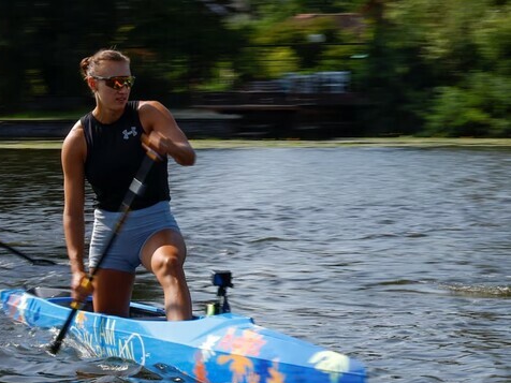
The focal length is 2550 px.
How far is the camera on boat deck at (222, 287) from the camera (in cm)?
1528.9
